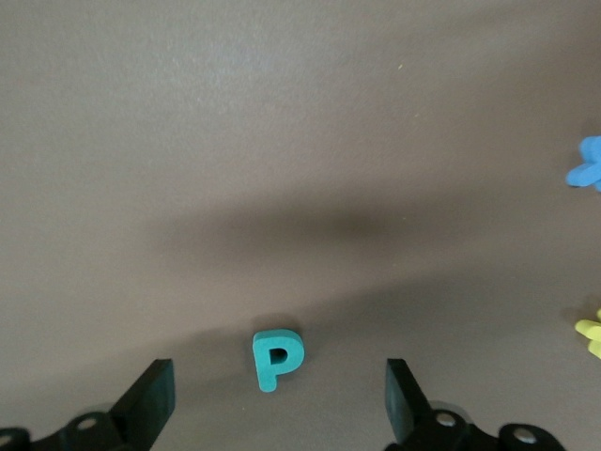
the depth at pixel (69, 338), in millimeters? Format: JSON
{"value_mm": 183}

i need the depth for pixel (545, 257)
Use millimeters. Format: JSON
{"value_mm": 189}

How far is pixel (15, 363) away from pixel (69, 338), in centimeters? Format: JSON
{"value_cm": 3.1}

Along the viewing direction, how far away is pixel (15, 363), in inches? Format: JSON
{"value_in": 7.3}

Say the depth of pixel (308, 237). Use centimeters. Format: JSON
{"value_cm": 17.9}

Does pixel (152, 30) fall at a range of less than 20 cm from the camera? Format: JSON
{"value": true}

